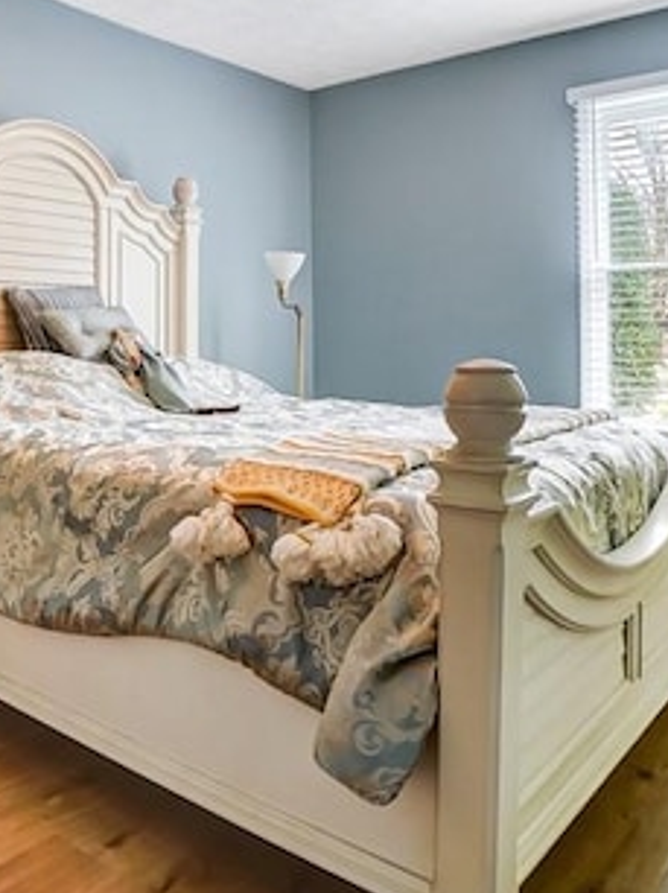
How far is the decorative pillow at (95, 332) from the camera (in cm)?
305.9
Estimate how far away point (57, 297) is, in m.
3.12
